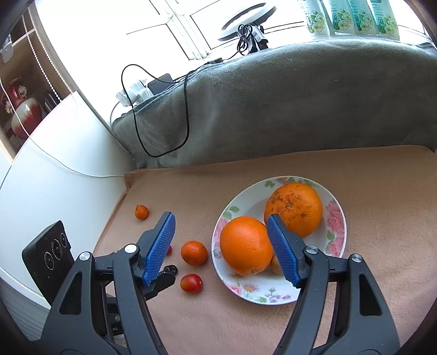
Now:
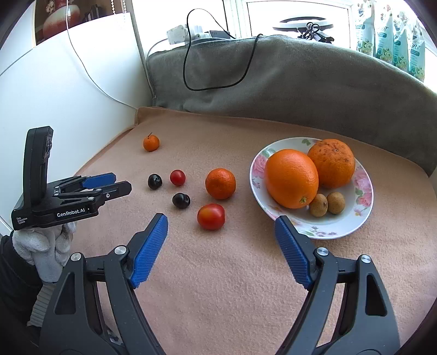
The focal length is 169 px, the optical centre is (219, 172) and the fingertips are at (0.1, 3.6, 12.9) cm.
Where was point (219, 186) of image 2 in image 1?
[190, 259]
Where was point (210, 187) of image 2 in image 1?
[185, 259]
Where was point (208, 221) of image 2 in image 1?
[188, 289]
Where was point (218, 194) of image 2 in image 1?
[193, 264]
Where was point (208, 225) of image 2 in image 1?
[190, 291]
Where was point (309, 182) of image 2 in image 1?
[257, 254]
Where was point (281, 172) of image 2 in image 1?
[230, 247]
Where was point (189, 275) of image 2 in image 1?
[185, 327]
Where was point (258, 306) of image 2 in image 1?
[231, 347]
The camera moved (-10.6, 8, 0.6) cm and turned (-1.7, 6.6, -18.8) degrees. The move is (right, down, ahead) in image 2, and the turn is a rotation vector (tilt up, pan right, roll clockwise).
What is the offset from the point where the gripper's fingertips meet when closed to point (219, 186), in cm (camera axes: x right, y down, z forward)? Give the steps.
Same point in image 1: (190, 259)
Lens distortion: too large to triangulate
Estimated depth ≈ 21.3 cm
Right of the camera = (x - centre x) × depth / focal length = (219 - 219) × 21.3 / 169 = 0.0 cm
Down from the camera = (y - centre y) × depth / focal length = (186 - 172) × 21.3 / 169 = 1.8 cm
From the fingertips = (right, down, depth) - fingertips = (0.0, 1.8, 21.3) - (0.1, 3.6, 12.9) = (-0.1, -1.8, 8.4) cm
Between the fingers? no
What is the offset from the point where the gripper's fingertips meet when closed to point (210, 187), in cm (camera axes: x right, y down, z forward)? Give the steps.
Same point in image 1: (185, 259)
Lens distortion: too large to triangulate
Estimated depth ≈ 21.8 cm
Right of the camera = (x - centre x) × depth / focal length = (210 - 219) × 21.8 / 169 = -1.2 cm
Down from the camera = (y - centre y) × depth / focal length = (187 - 172) × 21.8 / 169 = 1.9 cm
From the fingertips = (right, down, depth) - fingertips = (-1.2, 1.9, 21.8) - (0.1, 3.6, 12.9) = (-1.3, -1.7, 8.9) cm
Between the fingers? no
